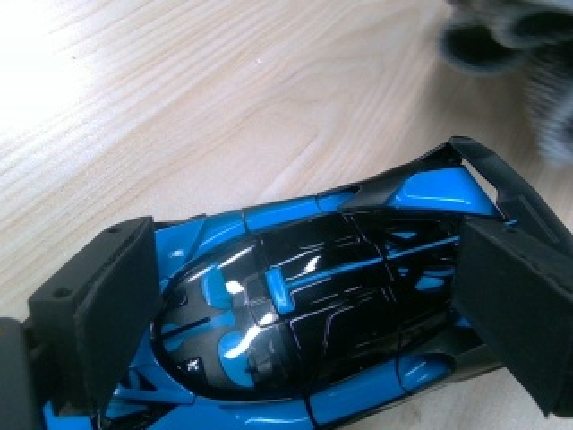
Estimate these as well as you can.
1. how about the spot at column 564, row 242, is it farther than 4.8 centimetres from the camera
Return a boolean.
true
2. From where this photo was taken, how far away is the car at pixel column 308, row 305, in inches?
3.9 inches
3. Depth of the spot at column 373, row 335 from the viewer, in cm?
9.9 centimetres
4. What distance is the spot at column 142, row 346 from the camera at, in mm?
84 millimetres
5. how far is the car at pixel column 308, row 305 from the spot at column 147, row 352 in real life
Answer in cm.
4.0 centimetres
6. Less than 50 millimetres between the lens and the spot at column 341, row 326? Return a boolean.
false
